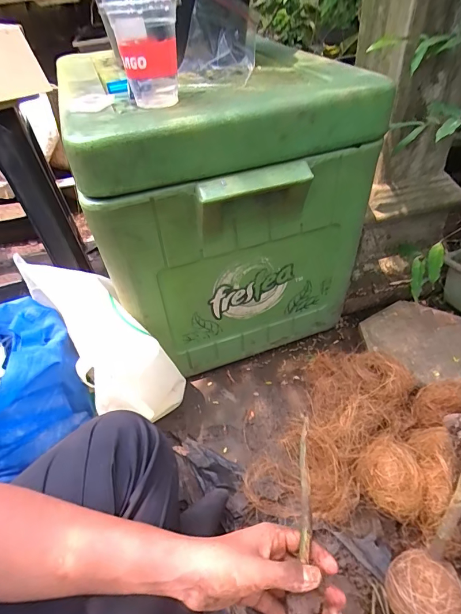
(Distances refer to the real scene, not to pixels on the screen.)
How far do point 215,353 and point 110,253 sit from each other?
0.985 ft

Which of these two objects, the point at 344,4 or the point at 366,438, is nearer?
the point at 366,438

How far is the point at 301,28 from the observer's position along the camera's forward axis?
1514 millimetres

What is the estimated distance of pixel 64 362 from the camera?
22.68 inches

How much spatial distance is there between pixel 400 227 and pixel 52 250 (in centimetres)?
80.7

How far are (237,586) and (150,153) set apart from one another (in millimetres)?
439

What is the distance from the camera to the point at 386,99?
49.7cm

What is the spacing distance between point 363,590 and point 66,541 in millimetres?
392

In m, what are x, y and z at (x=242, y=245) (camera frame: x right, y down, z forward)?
(0.018, -0.094, 0.566)

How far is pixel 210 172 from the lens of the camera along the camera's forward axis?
47.2cm

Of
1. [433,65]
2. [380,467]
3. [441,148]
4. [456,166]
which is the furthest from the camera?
[456,166]

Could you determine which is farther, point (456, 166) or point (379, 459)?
point (456, 166)

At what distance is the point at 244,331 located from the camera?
27.74 inches

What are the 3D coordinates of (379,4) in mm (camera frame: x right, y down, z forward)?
(262, -532, 658)

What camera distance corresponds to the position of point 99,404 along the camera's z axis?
530 millimetres

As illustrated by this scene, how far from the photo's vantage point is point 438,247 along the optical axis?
2.038 ft

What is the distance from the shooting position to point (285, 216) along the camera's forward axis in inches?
21.69

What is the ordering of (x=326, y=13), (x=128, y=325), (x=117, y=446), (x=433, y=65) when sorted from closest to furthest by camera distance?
(x=117, y=446)
(x=128, y=325)
(x=433, y=65)
(x=326, y=13)

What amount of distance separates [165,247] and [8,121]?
380mm

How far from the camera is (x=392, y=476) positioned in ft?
1.625

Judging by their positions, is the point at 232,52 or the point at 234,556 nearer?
the point at 234,556

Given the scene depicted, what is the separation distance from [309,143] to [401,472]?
1.486 feet

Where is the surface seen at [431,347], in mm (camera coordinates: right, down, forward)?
(371, 75, 692)
